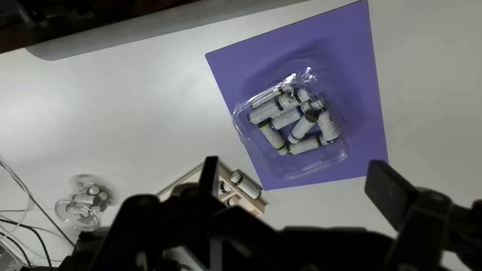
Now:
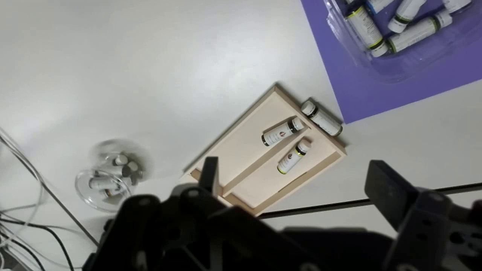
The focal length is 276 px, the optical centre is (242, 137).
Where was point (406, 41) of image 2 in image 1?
[299, 150]
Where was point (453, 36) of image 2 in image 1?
[335, 148]
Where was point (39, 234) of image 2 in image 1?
[25, 231]
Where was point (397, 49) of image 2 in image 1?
[293, 153]
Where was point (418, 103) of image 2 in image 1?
[316, 184]
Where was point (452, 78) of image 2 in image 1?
[337, 173]
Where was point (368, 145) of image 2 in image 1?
[282, 206]
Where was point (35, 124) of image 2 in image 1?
[27, 155]
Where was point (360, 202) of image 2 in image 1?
hidden
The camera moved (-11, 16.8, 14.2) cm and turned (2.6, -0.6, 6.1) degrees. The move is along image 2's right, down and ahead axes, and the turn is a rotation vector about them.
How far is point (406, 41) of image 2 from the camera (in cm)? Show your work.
In image 1: (299, 150)
Lens distortion: small
With the camera's turn undone = (299, 150) rotated by (-2.6, 0.6, -6.1) degrees = (304, 156)
Parallax in y = 156 - 41 = 115 px
Pixels from centre = 156 - 137 = 19 px
Depth = (focal length * move down - pixels from centre * move ahead) / parallax = (276 * 16.8 - 19 * 14.2) / 115 = (4636.8 - 269.8) / 115 = 4367 / 115 = 38.0 cm
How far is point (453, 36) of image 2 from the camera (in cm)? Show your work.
In image 1: (335, 148)
Lens distortion: small
With the camera's turn undone = (335, 148) rotated by (-2.6, 0.6, -6.1) degrees = (340, 150)
Parallax in y = 150 - 36 = 114 px
Pixels from centre = 150 - 137 = 13 px
Depth = (focal length * move down - pixels from centre * move ahead) / parallax = (276 * 16.8 - 13 * 14.2) / 114 = (4636.8 - 184.6) / 114 = 4452.2 / 114 = 39.1 cm
